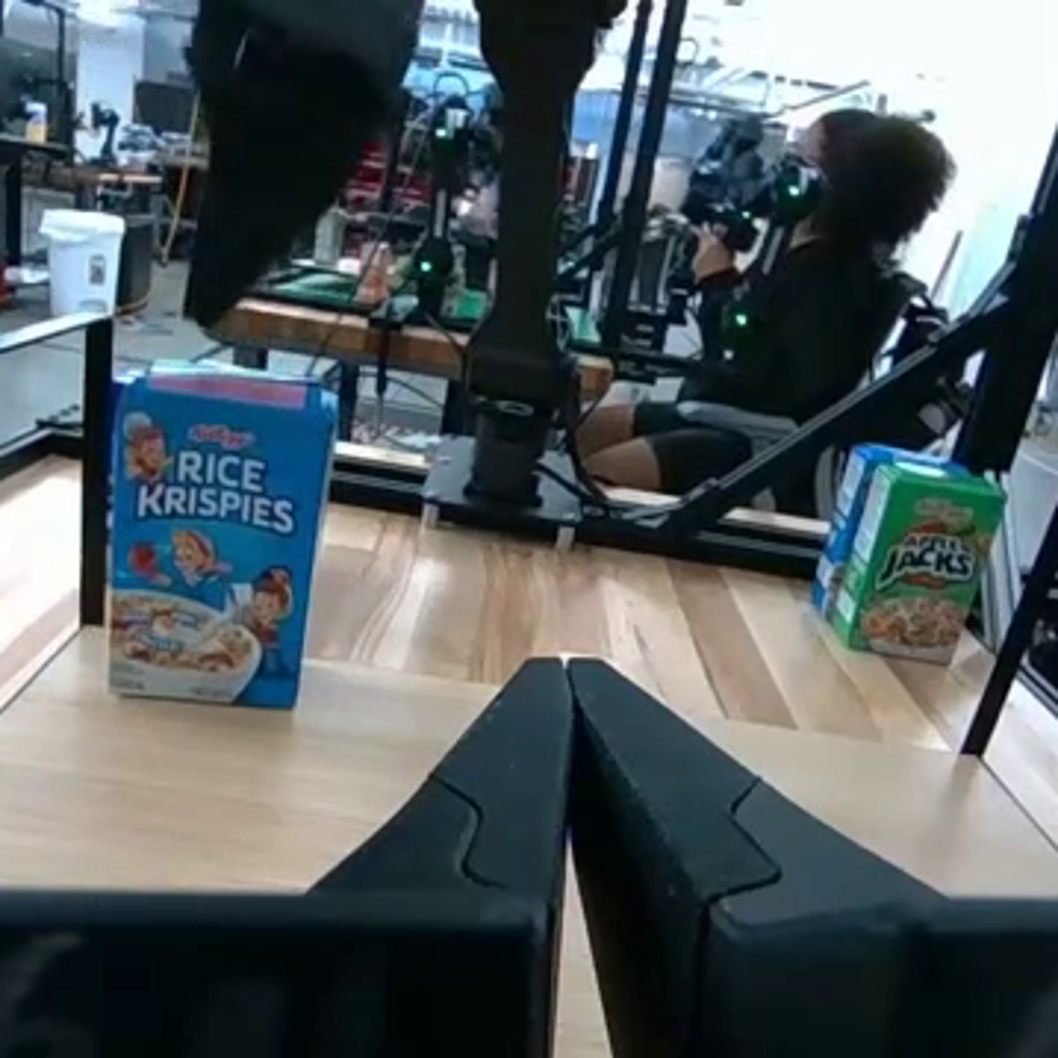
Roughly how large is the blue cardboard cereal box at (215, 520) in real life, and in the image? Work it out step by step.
True span ≈ 12.9 cm
Edge pixels: (199, 700), (230, 369)
Span in pixels = √((230 − 199)² + (700 − 369)²) = 332 px
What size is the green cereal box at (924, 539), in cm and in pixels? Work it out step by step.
True span ≈ 12.8 cm
Edge pixels: (890, 652), (946, 469)
Span in pixels = √((946 − 890)² + (652 − 469)²) = 191 px
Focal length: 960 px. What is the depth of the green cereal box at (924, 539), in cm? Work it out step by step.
Depth = focal length × true span ÷ span in pixels = 960 × 12.8 ÷ 191 = 64.3 cm
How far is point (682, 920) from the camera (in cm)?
6.4
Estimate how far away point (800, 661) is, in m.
0.617
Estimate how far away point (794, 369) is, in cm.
183.3
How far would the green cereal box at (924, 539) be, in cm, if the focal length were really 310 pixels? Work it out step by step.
Depth = focal length × true span ÷ span in pixels = 310 × 12.8 ÷ 191 = 20.8 cm
